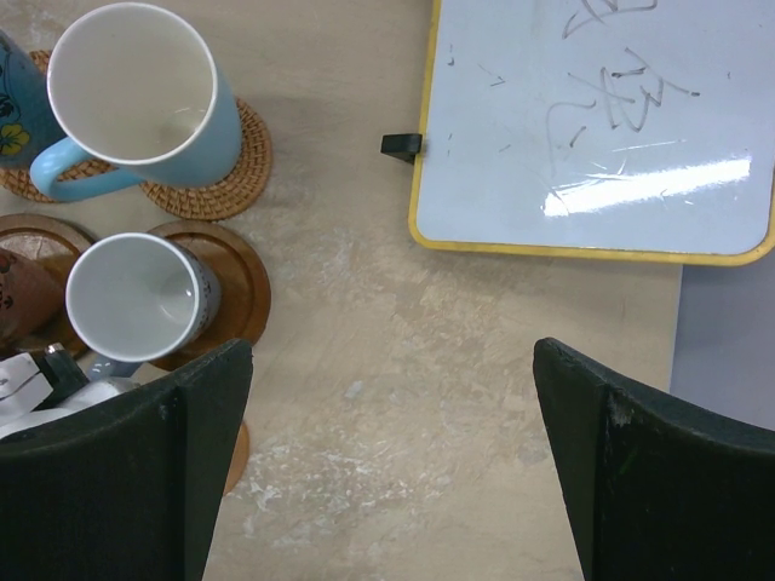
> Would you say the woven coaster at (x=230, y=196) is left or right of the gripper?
Left
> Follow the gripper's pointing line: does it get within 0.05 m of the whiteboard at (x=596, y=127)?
No
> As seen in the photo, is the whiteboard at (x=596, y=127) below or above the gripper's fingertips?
Above
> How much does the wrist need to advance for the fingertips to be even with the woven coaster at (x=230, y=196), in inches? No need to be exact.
About 7 in
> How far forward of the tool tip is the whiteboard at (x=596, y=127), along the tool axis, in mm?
About 173 mm
